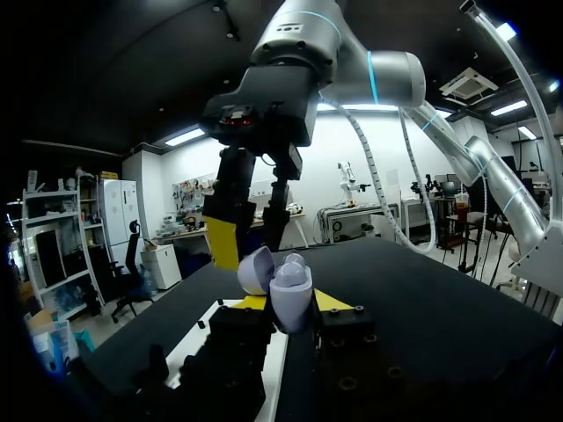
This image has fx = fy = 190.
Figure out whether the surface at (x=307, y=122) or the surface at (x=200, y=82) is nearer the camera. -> The surface at (x=307, y=122)
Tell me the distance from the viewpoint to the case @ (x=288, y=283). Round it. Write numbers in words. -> Nine centimetres
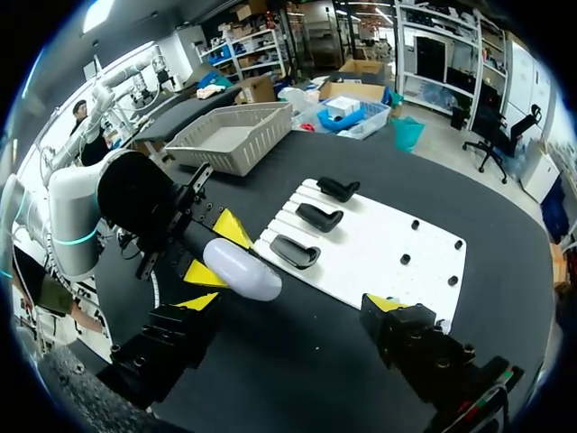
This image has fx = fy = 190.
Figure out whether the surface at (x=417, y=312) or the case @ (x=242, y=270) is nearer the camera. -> The surface at (x=417, y=312)
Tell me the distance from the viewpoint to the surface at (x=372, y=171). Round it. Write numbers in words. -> Thirty-three centimetres
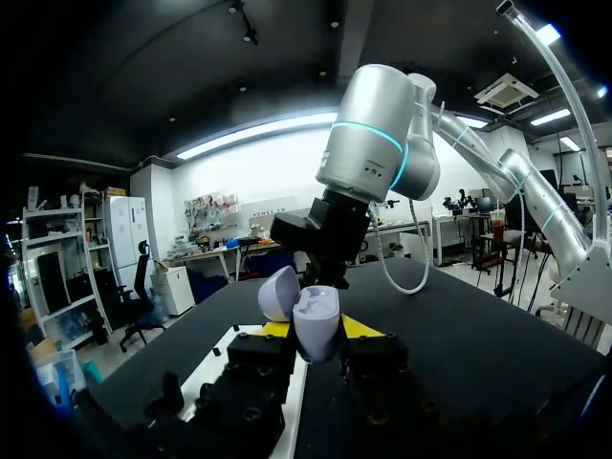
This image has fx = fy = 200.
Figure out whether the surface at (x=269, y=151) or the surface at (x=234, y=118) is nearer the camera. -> The surface at (x=234, y=118)
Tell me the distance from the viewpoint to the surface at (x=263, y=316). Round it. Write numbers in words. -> Thirty-nine centimetres
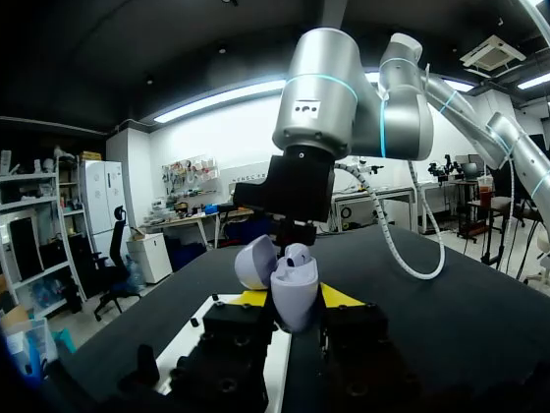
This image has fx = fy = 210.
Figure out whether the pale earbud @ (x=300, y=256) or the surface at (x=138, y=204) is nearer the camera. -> The pale earbud @ (x=300, y=256)
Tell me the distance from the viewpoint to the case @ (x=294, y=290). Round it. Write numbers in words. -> Nine centimetres
